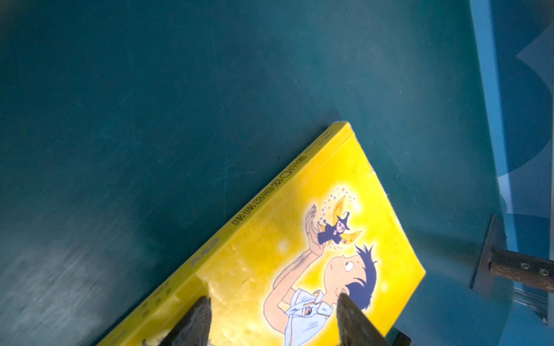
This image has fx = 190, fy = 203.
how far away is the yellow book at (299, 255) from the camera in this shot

Around 11.7 centimetres.

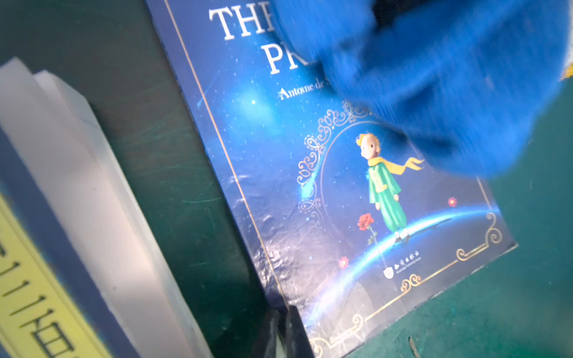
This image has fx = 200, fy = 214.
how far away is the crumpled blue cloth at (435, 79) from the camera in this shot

Around 8.0 centimetres.

